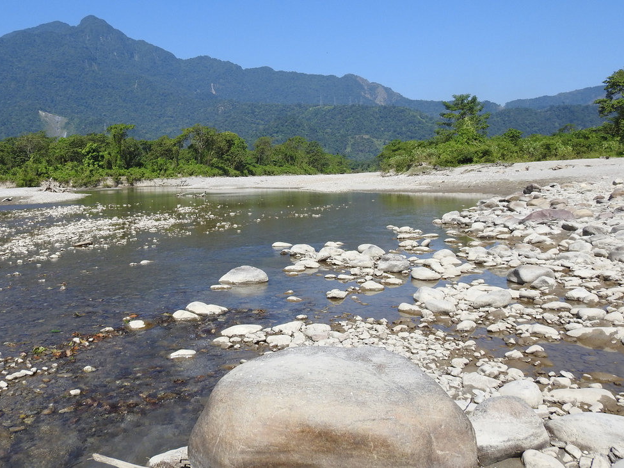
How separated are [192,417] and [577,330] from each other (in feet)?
19.1

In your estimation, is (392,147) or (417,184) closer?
(417,184)

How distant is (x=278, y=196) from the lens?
41562 millimetres

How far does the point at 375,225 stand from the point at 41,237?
14.4 m

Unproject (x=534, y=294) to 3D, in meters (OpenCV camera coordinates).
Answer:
(4.20, 1.16, 8.72)

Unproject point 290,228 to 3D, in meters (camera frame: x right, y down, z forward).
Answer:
(-0.98, -0.23, 19.52)

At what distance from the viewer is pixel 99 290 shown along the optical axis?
9.83 meters

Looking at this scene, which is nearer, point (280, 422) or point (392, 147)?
point (280, 422)

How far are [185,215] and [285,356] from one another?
22938mm

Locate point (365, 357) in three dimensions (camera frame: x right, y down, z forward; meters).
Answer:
(0.51, 1.22, 4.38)

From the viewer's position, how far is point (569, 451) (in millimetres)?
4161

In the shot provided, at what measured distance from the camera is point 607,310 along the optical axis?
796cm

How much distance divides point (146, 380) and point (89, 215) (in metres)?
24.0

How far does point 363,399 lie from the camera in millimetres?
3624

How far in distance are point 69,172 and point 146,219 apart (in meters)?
49.3

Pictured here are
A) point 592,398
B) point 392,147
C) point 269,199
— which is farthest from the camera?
point 392,147

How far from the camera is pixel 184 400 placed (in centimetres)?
520

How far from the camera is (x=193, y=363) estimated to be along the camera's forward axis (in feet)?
20.2

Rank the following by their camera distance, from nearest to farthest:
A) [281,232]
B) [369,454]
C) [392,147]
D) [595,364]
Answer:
[369,454] → [595,364] → [281,232] → [392,147]

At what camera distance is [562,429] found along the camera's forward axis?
436 cm

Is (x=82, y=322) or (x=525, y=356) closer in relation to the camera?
(x=525, y=356)

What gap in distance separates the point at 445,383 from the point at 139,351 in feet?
14.5

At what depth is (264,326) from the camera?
7615 mm
